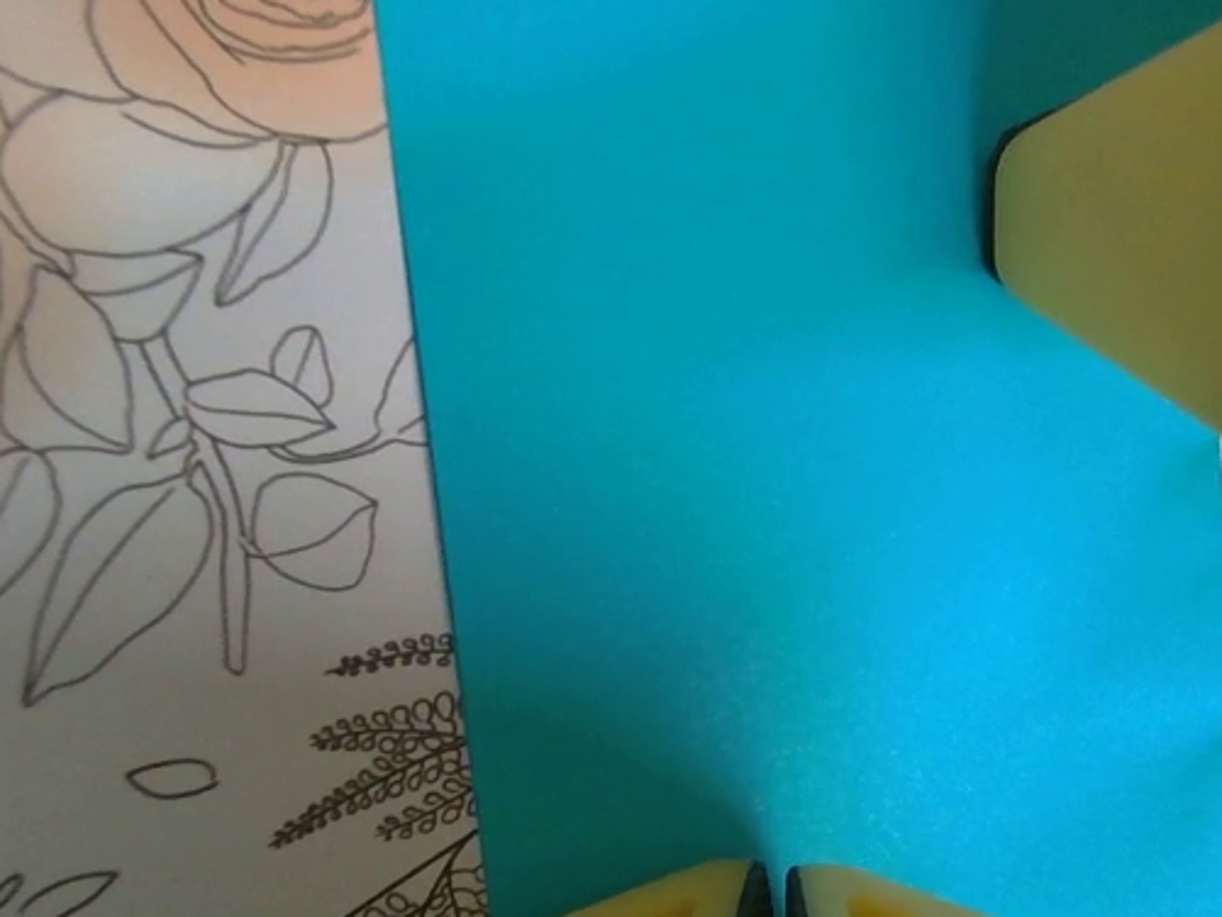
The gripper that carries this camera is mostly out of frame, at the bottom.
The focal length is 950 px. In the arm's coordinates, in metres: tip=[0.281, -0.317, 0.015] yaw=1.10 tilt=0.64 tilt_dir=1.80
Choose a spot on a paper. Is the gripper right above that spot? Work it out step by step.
Paper: at (223, 813)
Spot straight below the gripper: (766, 900)
Offset right in the image: about -0.047 m
Offset up in the image: about 0.017 m
Image right, in the arm's axes = (cos(yaw), sin(yaw)) = (cos(1.10), sin(1.10)) = (0.454, 0.891)
Image up, in the arm's axes = (-sin(yaw), cos(yaw)) = (-0.891, 0.454)
Move = offset right * image right + offset up * image up = -0.047 * (0.454, 0.891) + 0.017 * (-0.891, 0.454) = (-0.036, -0.034) m
Goal = tip + move = (0.281, -0.317) + (-0.036, -0.034) = (0.245, -0.351) m
Length of the move = sqrt((-0.036)^2 + (-0.034)^2) = 0.050 m
Lined up (within 0.02 m)? 0.050 >= 0.02, so no
